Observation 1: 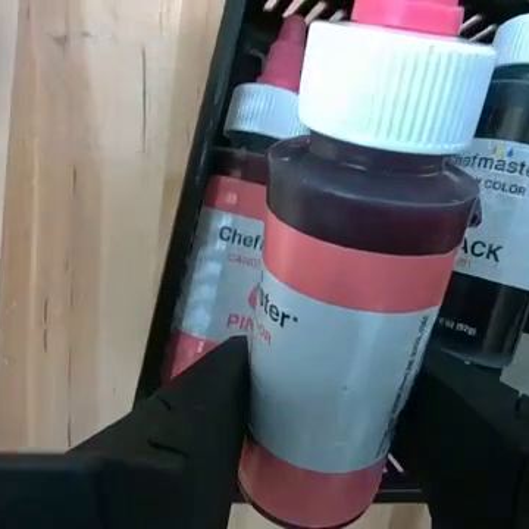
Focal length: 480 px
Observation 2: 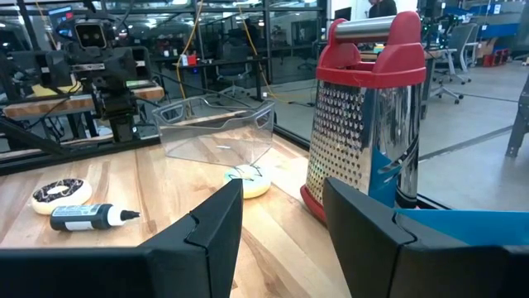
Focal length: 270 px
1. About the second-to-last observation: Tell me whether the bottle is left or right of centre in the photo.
right
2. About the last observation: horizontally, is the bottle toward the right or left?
left
